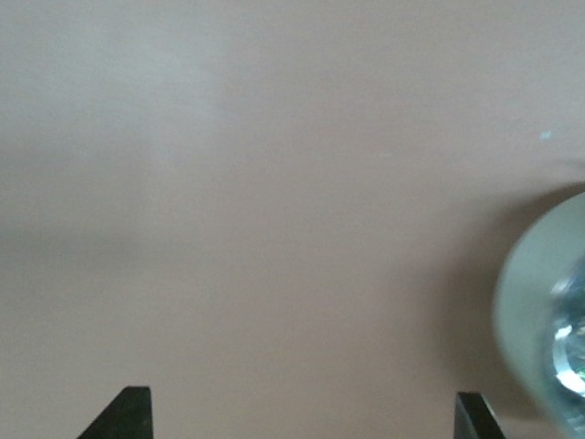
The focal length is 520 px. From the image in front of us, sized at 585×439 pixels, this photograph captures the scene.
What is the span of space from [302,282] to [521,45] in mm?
326

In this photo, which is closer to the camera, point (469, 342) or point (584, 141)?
point (584, 141)

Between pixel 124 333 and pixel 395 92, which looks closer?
pixel 395 92

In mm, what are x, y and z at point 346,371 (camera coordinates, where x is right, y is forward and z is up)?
(60, 566, -169)

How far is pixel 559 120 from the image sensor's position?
0.495 metres

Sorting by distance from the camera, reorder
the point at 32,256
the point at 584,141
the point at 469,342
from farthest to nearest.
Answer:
the point at 32,256 → the point at 469,342 → the point at 584,141

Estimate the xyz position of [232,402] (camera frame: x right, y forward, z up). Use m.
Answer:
(-0.068, 0.587, -0.207)

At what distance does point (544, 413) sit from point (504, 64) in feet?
1.252

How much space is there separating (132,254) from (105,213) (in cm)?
5.1

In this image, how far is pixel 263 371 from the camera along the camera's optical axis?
577 millimetres

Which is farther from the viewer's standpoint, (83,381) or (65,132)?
(83,381)

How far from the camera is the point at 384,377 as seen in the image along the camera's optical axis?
1.845 ft

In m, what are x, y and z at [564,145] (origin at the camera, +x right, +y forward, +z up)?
(0.275, 0.498, 0.075)

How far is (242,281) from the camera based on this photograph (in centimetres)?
56.0

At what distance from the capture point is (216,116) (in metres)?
0.532

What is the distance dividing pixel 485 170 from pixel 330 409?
0.312 meters

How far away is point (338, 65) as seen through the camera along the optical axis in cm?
51.0

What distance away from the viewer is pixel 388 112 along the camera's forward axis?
51.2 centimetres

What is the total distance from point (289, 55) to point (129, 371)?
0.388 meters

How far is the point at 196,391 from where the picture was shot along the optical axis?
59.0 cm

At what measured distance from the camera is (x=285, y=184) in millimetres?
537

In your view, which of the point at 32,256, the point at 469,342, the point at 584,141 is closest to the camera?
the point at 584,141

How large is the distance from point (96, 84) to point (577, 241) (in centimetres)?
47.7
